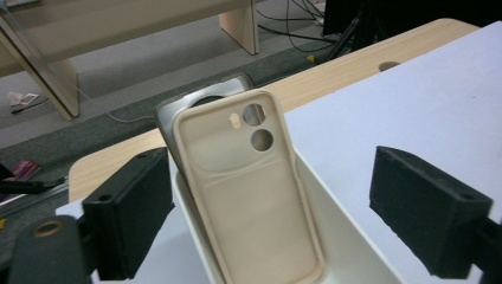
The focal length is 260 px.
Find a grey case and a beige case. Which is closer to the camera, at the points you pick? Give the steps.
Grey case: pixel (178, 111), depth ≈ 18.9 cm
Beige case: pixel (255, 207), depth ≈ 21.0 cm
Comparison: 18.9 < 21.0
Answer: grey case
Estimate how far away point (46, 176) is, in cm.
124.6
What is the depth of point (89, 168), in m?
0.369
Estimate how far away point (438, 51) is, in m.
0.450
